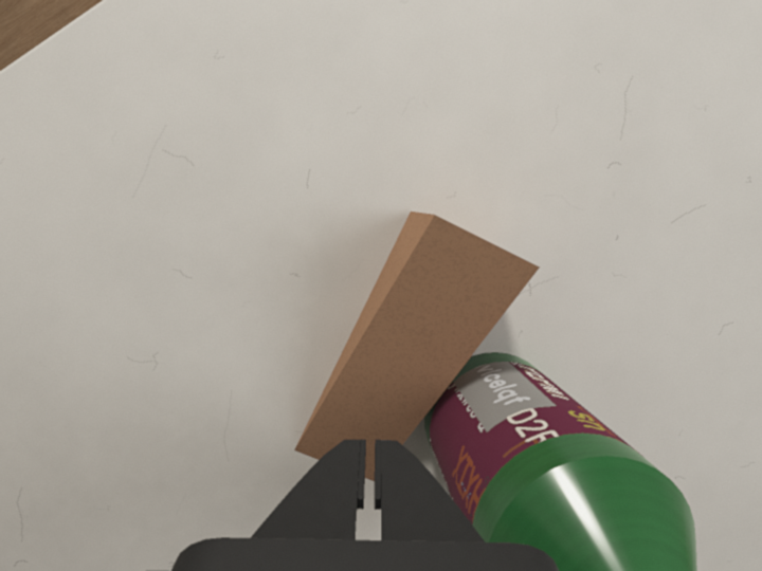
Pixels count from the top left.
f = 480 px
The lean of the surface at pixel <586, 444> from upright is 0 degrees.
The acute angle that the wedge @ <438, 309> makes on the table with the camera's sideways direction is 64 degrees.
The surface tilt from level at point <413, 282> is 23 degrees.
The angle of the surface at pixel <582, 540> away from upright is 37 degrees.
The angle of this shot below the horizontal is 79 degrees.
